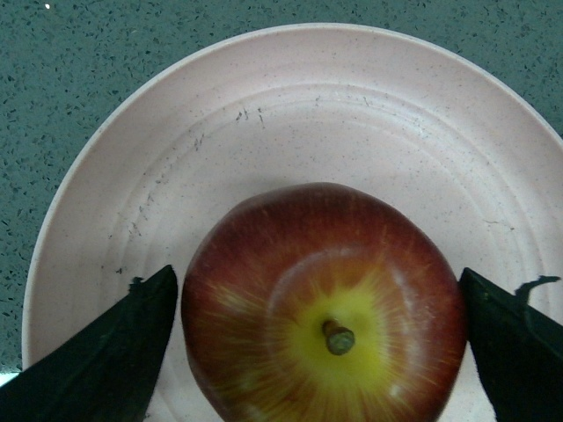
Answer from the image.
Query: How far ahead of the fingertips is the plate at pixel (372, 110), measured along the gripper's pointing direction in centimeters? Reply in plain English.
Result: The plate at pixel (372, 110) is 8.9 centimeters ahead.
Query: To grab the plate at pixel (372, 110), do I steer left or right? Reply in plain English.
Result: Right!
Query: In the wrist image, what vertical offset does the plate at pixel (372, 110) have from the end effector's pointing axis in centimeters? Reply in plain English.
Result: Jog 2.8 centimeters up.
